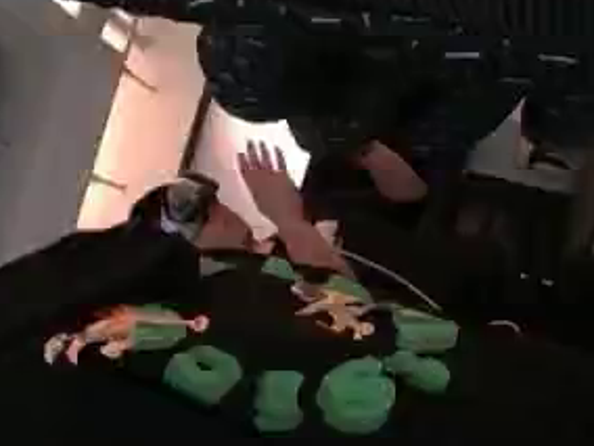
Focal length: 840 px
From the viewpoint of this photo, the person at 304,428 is 52.1 cm away.
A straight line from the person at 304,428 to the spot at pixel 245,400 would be 4.4 cm long.
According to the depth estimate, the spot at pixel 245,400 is 54.1 cm from the camera.
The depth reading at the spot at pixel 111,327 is 60.2 cm.
